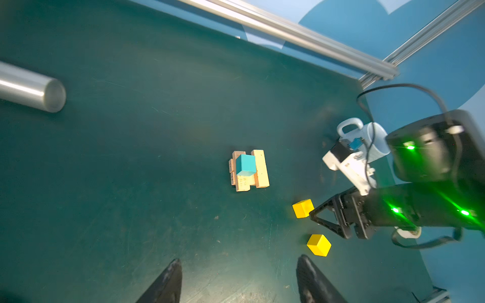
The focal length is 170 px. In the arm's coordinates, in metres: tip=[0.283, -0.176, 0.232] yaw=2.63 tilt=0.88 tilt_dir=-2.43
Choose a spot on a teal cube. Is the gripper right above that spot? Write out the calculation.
Teal cube: at (245, 165)
Where the gripper would land: (187, 244)
Offset right in the picture: about 0.082 m
Offset up in the picture: about 0.122 m
Picture right, in the arm's axes = (cos(yaw), sin(yaw)) = (cos(2.63), sin(2.63)) = (-0.872, 0.490)
Picture up, in the arm's axes = (-sin(yaw), cos(yaw)) = (-0.490, -0.872)
Move = offset right * picture right + offset up * picture up = 0.082 * (-0.872, 0.490) + 0.122 * (-0.490, -0.872) = (-0.131, -0.066) m
New position = tip + move = (0.283, -0.176) + (-0.131, -0.066) = (0.152, -0.242) m
Length of the move = sqrt((-0.131)^2 + (-0.066)^2) = 0.147 m
Lined up (within 0.02 m)? 0.147 >= 0.02, so no
